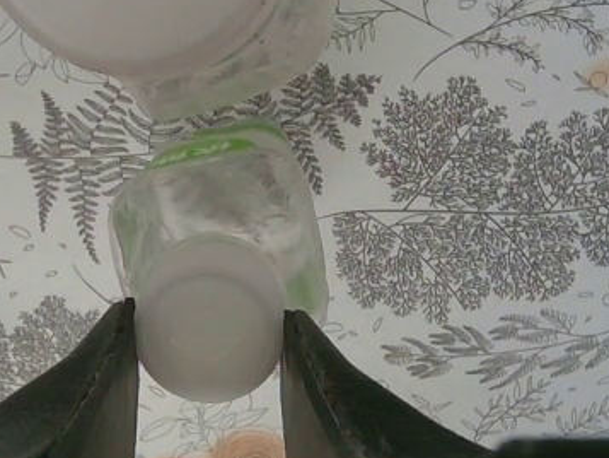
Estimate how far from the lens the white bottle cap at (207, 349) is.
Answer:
Roughly 14.1 cm from the viewpoint.
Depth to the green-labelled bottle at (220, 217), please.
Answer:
Estimated at 17.7 cm.
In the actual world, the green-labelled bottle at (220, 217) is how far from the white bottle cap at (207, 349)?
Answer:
I'd say 4.6 cm.
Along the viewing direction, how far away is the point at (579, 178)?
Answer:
Roughly 30.1 cm from the viewpoint.
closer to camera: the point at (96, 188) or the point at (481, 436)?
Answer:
The point at (96, 188) is nearer the lens.
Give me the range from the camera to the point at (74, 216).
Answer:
28.9 cm or so.
